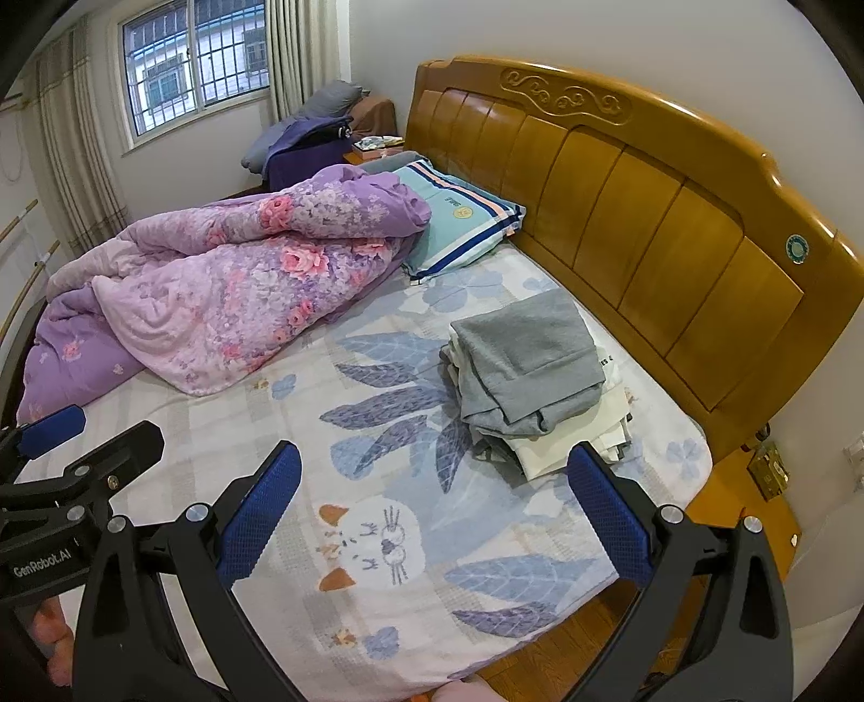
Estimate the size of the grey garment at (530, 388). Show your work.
Physical size ≈ 22.2 cm
Endpoints: (504, 307), (545, 433)
Size in the image = √((545 - 504)² + (433 - 307)²) = 133 px
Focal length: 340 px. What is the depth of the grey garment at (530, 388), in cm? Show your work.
Distance = focal length · physical size / size in the image = 340 · 22.2 / 133 = 56.8 cm
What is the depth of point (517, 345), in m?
0.556
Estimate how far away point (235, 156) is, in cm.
211.8
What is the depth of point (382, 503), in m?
0.526
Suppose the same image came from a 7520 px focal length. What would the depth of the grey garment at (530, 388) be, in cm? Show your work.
Distance = focal length · physical size / size in the image = 7520 · 22.2 / 133 = 1255.2 cm
